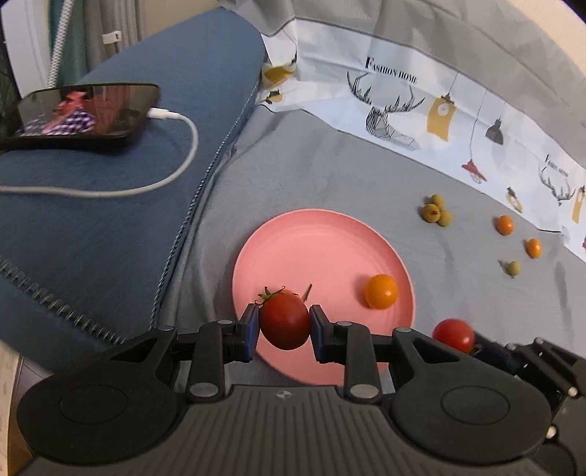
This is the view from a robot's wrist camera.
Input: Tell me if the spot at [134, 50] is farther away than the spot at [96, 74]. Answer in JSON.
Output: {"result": true}
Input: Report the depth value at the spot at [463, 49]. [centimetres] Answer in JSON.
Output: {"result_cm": 38.9}
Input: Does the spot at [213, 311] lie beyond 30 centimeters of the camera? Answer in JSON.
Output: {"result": false}
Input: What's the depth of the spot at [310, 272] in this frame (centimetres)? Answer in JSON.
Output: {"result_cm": 29.5}
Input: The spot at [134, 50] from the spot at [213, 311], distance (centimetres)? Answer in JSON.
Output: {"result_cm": 32.7}
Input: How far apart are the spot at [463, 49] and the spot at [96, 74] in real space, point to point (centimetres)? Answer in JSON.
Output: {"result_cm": 67.8}
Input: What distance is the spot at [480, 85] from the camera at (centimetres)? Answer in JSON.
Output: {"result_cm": 43.5}
